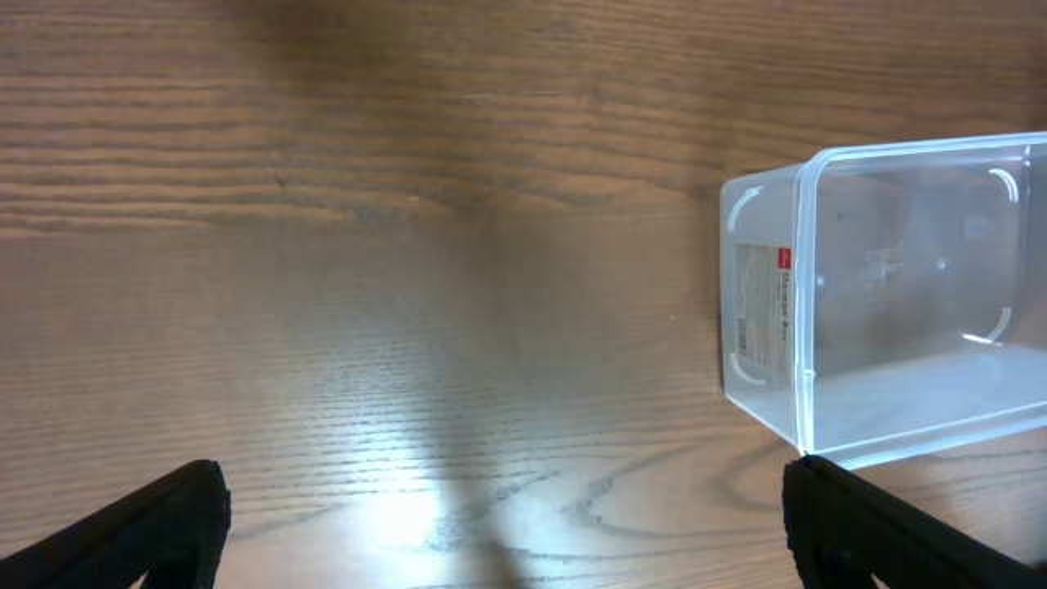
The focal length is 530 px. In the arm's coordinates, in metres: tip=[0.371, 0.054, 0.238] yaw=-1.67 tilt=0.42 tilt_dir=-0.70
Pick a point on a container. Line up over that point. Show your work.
Container: pixel (885, 236)
Going straight down, the gripper lands at: (428, 306)
Offset right in the picture ≈ 0.354 m
Offset up in the picture ≈ 0.049 m
Picture right, in the arm's axes = (cos(yaw), sin(yaw)) = (cos(-1.67), sin(-1.67)) = (-0.099, -0.995)
Picture up, in the arm's axes = (-sin(yaw), cos(yaw)) = (0.995, -0.099)
Move = offset right × picture right + offset up × picture up = 0.354 × (-0.099, -0.995) + 0.049 × (0.995, -0.099) = (0.014, -0.357) m
New position = tip + move = (0.371, 0.054) + (0.014, -0.357) = (0.385, -0.303) m
Distance to move = √(0.014² + (-0.357)²) = 0.357 m
Lined up before moving (within 0.02 m)? 0.357 ≥ 0.02, so no
